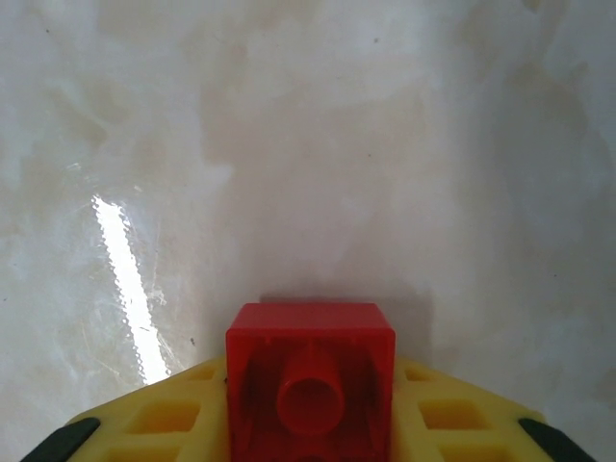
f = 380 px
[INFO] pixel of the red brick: (x=310, y=371)
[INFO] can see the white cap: N
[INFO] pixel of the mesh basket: Not found
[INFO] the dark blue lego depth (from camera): Not in view
